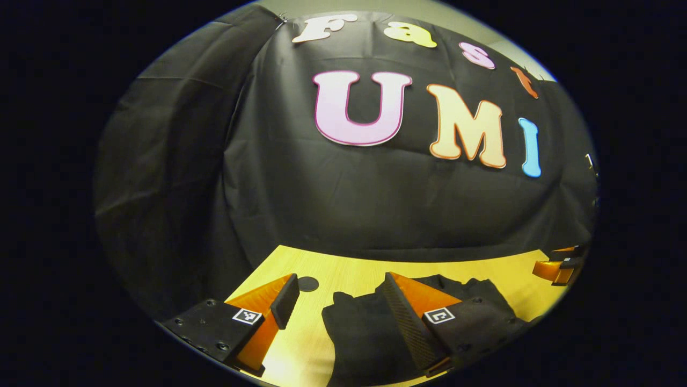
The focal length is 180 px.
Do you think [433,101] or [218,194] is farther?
[218,194]

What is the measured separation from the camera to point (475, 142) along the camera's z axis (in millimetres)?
406

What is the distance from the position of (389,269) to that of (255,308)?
0.376 metres

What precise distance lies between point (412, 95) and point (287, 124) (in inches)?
16.12

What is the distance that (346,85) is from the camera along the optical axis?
0.431 meters

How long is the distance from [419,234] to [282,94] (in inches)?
27.90

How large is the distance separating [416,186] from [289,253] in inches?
16.19

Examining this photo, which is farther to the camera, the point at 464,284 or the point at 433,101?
the point at 433,101

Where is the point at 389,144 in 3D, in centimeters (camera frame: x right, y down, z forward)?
(13.1, -16.2, 44.9)

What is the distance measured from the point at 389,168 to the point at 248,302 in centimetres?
46.3

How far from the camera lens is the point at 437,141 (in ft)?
1.400

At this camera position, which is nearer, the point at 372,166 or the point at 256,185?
the point at 372,166

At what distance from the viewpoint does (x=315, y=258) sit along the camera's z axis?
0.393 meters

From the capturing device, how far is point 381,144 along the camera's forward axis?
0.452 meters

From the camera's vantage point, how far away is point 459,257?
46.0cm

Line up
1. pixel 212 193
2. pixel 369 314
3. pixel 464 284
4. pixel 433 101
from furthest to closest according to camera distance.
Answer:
1. pixel 212 193
2. pixel 433 101
3. pixel 464 284
4. pixel 369 314

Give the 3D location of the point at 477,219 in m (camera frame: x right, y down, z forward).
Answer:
(0.461, 0.094, 0.442)

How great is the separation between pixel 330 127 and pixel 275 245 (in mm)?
514

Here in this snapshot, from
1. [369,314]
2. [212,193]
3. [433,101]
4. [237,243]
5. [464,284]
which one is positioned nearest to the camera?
[369,314]

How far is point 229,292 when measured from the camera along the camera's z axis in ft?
1.539

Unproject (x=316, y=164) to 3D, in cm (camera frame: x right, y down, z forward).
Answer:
(-7.8, -10.4, 49.5)

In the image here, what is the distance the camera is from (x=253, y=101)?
50.4 cm

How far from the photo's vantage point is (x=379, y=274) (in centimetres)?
35.5
